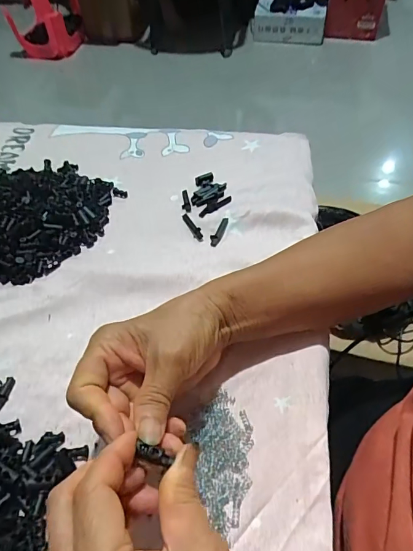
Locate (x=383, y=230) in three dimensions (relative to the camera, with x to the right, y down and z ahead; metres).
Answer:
(0.148, -0.037, 0.337)

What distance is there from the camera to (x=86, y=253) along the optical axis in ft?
1.35

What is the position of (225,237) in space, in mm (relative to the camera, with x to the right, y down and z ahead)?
(20, -40, 415)

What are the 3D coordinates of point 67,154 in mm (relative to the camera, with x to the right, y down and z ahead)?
(-170, -149, 492)

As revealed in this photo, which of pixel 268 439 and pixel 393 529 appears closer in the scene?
pixel 393 529

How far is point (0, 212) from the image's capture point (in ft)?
1.34

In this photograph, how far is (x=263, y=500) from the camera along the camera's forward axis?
0.912 ft

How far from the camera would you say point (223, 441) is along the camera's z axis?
0.30 m

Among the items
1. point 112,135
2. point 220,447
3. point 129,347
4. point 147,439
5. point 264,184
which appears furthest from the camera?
point 112,135

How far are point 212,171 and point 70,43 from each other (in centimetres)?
149.1

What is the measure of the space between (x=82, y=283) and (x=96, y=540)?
247mm

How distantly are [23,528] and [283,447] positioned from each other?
184mm

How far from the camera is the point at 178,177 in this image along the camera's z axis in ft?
1.53

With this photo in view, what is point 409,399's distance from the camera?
0.28 meters

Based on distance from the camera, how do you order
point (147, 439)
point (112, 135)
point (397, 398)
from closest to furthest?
point (147, 439) → point (397, 398) → point (112, 135)

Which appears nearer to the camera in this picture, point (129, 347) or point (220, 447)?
point (129, 347)

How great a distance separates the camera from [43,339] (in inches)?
13.97

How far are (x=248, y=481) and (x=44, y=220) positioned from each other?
12.08 inches

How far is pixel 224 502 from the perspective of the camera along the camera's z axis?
0.906 feet

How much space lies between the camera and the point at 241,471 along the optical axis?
0.29 metres

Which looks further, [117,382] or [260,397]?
[260,397]

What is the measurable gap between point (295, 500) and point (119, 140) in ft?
1.45

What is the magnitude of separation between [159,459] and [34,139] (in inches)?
17.46
